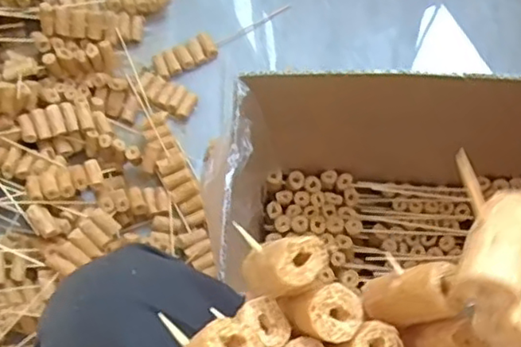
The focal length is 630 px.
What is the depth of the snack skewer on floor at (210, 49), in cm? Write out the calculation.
Edges: (151, 70), (290, 7)
Real size ≈ 21.8 cm
Size in the image = √((290 − 151)² + (70 − 7)²) = 153 px
Distance = focal length × real size / size in the image = 630 × 21.8 / 153 = 89.8 cm
